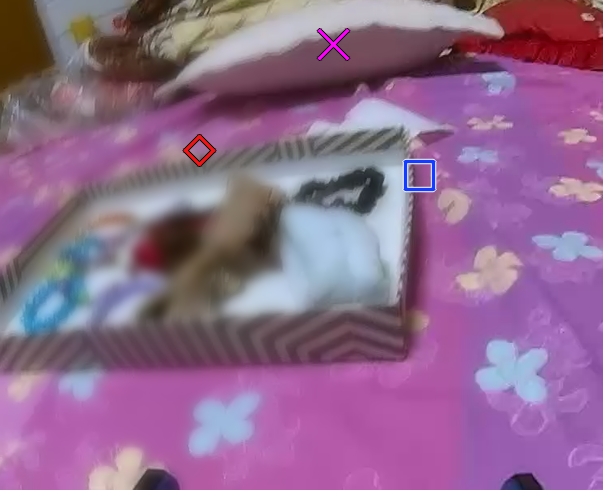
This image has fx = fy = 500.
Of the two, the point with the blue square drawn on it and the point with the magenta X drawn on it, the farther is the point with the magenta X drawn on it.
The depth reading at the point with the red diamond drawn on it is 23.0 in.
